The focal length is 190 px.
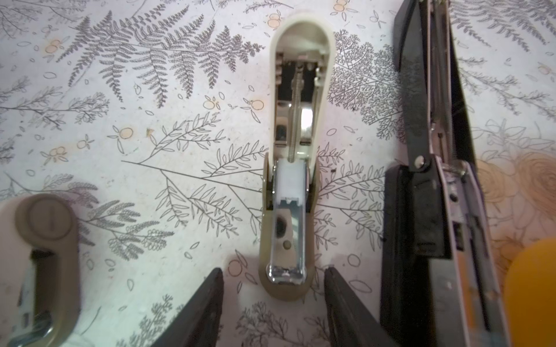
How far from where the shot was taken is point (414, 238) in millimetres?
92

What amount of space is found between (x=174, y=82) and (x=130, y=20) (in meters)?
0.080

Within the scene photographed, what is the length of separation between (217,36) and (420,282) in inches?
7.85

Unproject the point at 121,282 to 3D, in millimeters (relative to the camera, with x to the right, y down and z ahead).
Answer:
(-77, 54, 98)

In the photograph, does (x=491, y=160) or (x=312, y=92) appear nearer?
(x=312, y=92)

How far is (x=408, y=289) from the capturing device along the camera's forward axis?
89mm

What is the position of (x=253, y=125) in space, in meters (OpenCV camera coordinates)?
(-0.014, -0.027, 0.130)

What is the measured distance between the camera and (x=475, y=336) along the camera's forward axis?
6.9 cm

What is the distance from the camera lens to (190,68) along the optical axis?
0.147m

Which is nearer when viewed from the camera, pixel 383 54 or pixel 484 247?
pixel 484 247

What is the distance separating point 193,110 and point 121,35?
0.319 ft

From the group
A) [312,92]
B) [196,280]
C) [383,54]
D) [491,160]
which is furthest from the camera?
[383,54]

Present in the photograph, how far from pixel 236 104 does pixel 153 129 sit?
0.185 ft

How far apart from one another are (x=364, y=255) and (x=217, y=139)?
107mm

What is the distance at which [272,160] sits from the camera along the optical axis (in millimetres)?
92

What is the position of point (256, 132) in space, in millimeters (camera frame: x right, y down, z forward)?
(-12, -22, 128)

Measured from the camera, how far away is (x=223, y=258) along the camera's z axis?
0.102 meters

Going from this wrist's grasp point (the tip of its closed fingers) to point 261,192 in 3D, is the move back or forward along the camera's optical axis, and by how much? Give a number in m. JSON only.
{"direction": "forward", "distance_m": 0.020}

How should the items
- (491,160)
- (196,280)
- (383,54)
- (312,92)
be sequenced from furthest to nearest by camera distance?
1. (383,54)
2. (491,160)
3. (196,280)
4. (312,92)

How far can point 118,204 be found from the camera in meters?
0.112

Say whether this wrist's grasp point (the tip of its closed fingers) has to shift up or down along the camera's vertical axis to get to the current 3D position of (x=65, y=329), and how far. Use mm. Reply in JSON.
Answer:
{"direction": "down", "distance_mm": 19}

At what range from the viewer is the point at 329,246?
105 mm

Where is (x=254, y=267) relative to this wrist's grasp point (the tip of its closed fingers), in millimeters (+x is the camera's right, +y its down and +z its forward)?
(-10, -2, 6)

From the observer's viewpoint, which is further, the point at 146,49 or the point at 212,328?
the point at 146,49

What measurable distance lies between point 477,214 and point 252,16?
0.643 feet

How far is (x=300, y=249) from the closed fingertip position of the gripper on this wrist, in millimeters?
21

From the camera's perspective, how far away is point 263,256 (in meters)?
0.095
